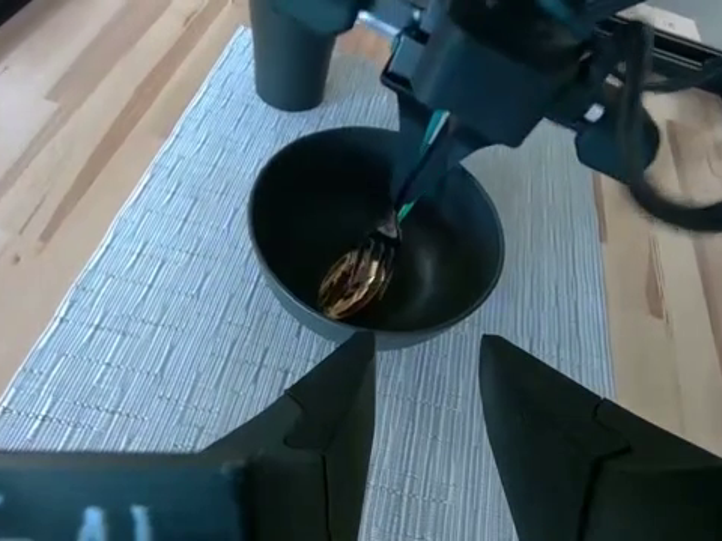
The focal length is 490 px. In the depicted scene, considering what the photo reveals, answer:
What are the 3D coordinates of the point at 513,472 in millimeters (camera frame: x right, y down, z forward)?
(27, 36, 84)

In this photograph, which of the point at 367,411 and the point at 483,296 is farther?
the point at 483,296

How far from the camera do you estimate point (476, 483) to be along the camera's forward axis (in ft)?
0.966

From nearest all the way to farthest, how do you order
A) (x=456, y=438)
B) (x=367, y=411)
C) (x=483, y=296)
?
(x=367, y=411) → (x=483, y=296) → (x=456, y=438)

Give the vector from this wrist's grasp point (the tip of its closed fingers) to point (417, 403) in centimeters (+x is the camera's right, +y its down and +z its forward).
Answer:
(1.9, 6.6, 20.4)

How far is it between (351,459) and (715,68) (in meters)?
0.740

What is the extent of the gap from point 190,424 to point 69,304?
11.0 cm

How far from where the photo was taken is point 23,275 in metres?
0.315

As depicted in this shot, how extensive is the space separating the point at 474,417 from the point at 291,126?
0.921ft

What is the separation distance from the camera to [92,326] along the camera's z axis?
1.004 feet

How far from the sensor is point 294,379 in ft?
1.008

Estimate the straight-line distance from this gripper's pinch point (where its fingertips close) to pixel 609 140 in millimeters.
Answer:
173

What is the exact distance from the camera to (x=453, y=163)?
0.261 meters

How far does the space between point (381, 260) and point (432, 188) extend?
6.3cm

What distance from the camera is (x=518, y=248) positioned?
39.7 cm

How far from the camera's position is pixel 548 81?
186mm

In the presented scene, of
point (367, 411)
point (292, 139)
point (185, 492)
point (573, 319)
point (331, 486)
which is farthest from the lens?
point (292, 139)

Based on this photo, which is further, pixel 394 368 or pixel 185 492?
pixel 394 368

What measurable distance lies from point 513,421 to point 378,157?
0.277 metres

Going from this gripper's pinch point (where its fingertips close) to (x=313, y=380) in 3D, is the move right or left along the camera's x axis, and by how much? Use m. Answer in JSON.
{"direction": "left", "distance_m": 0.025}

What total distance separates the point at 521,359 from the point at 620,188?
44.7 centimetres

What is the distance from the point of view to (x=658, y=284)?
15.86 inches

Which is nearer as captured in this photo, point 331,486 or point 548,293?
point 331,486

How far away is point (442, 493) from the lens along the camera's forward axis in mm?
287

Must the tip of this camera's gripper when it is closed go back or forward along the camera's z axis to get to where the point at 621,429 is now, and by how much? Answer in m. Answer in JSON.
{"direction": "back", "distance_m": 0.046}

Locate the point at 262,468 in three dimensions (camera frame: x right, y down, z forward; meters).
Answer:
(-0.007, 0.015, 0.037)

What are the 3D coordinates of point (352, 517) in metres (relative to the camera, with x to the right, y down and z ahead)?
(-0.001, 0.039, 0.076)
